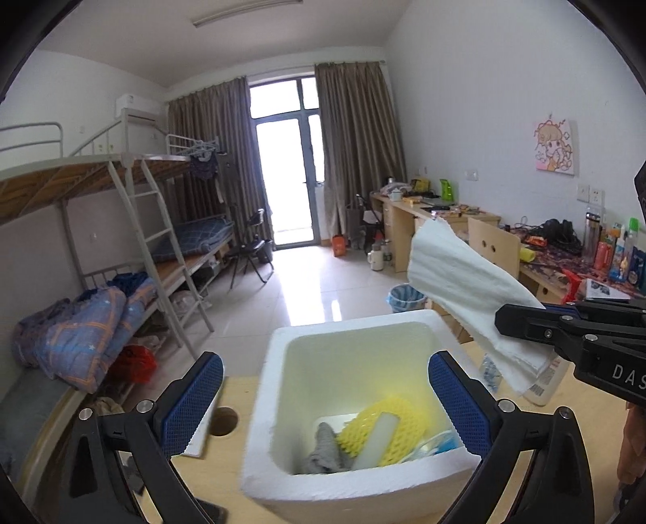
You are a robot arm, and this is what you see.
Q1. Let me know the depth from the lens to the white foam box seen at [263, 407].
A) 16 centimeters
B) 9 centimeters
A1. A) 16 centimeters

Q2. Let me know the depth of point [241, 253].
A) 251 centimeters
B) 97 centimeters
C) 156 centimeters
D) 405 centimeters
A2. A) 251 centimeters

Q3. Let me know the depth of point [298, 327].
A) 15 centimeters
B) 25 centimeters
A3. B) 25 centimeters

